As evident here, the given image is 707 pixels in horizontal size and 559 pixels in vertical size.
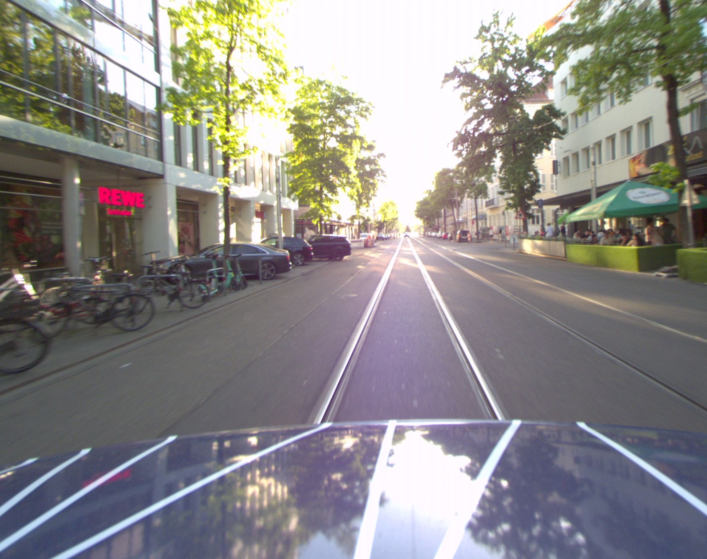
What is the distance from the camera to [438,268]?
53.4 feet

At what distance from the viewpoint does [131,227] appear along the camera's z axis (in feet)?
65.3

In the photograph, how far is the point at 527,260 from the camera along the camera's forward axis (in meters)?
18.5

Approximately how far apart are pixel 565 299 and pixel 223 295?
362 inches

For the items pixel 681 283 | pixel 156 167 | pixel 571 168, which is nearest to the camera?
pixel 681 283

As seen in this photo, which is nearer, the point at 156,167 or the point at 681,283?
the point at 681,283

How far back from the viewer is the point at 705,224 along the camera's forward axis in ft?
50.5

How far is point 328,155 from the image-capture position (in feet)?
80.5

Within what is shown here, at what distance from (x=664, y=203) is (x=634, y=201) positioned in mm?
943

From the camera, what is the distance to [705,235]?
15480 mm

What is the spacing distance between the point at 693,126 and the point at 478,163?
1368cm

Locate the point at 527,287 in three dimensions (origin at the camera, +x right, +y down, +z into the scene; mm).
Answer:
(4985, 232, 10002)

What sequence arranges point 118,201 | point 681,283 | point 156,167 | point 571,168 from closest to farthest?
point 681,283, point 118,201, point 156,167, point 571,168

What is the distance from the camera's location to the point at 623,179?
1967 centimetres

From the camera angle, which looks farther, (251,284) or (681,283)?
(251,284)

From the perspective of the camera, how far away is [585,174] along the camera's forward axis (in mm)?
24087

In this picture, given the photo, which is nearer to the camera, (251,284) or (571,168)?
(251,284)

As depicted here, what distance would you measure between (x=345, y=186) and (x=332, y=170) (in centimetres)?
204

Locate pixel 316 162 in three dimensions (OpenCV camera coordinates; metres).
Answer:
(-2.42, -7.94, 24.46)

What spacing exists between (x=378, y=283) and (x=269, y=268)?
497 cm

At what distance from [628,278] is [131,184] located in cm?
1847

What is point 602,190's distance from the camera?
18.2m

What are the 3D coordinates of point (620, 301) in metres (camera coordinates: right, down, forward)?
(5.94, 0.49, 7.61)
